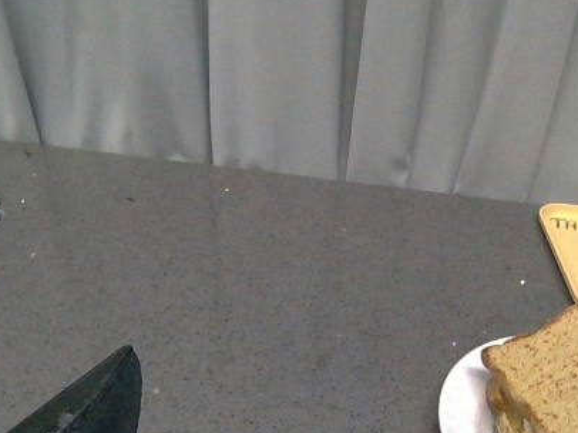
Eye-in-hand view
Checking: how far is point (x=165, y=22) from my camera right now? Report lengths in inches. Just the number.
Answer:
28.0
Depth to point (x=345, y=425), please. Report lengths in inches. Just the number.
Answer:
15.7
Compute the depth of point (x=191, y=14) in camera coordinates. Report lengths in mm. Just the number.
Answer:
707
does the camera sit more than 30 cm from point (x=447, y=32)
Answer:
Yes
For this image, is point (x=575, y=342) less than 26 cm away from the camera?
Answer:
No
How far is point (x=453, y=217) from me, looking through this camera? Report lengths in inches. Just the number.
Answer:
27.3
